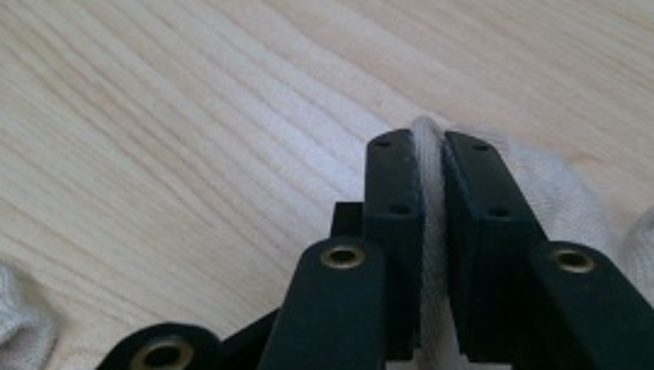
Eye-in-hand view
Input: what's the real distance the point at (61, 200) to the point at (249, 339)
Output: 4.0 inches
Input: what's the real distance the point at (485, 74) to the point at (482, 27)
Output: 0.8 inches
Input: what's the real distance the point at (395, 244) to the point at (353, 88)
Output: 3.8 inches
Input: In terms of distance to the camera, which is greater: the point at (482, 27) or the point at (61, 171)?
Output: The point at (482, 27)
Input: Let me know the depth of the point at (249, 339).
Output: 2.7 inches
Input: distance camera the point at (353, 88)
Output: 6.4 inches
